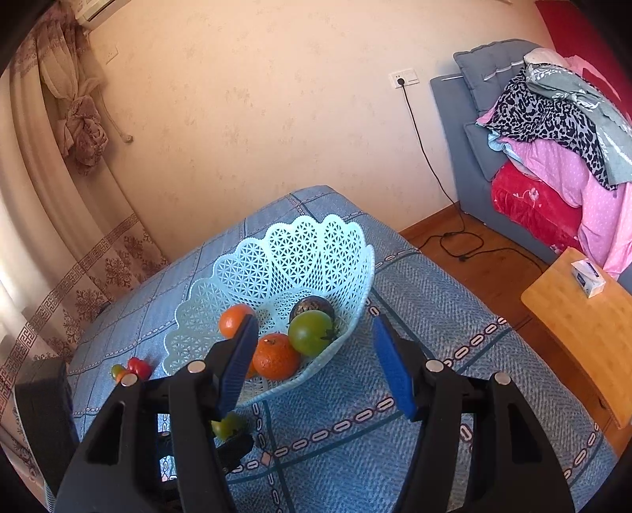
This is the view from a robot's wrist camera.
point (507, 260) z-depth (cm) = 94.3
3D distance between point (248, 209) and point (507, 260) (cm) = 133.3
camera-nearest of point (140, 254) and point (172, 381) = point (172, 381)
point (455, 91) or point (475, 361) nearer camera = point (475, 361)
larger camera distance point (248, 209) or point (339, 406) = point (248, 209)
